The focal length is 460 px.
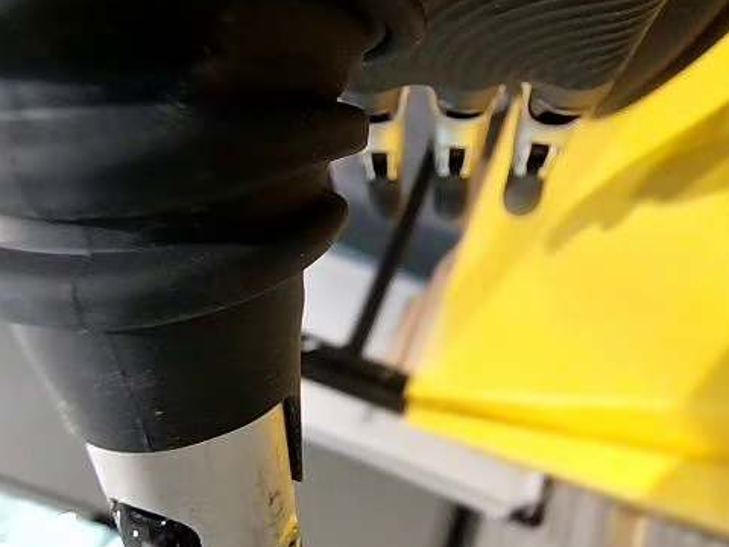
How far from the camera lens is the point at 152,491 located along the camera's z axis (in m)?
0.072

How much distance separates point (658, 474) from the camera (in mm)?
111

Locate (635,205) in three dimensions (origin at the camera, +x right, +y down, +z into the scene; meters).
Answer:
(0.095, -0.024, 0.154)

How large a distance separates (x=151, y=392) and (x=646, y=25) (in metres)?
0.099

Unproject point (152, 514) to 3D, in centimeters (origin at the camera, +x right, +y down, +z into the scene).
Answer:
(-3.3, 3.8, 7.4)

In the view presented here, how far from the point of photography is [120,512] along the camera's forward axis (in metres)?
0.076

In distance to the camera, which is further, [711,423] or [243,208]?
[711,423]

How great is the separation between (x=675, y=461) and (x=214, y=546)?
0.350 ft

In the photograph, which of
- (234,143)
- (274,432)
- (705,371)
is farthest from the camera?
(705,371)

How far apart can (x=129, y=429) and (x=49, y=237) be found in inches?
1.11

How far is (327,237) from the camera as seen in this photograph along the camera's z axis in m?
0.065

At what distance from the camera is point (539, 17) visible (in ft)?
0.240

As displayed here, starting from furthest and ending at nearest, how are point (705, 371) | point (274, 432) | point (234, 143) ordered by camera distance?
point (705, 371), point (274, 432), point (234, 143)

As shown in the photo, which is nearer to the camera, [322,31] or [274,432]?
[322,31]

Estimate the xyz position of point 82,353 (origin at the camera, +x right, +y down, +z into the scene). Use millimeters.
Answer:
(-34, 10, 59)

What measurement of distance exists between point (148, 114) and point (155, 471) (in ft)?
0.169

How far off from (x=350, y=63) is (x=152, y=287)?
38 millimetres

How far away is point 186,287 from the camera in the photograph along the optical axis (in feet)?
0.176

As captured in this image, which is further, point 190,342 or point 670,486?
point 670,486

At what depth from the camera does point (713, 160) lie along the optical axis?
0.126m

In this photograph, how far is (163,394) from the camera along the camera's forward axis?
0.208 feet

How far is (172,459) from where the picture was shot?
0.070m

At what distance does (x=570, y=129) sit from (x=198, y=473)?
0.113 meters
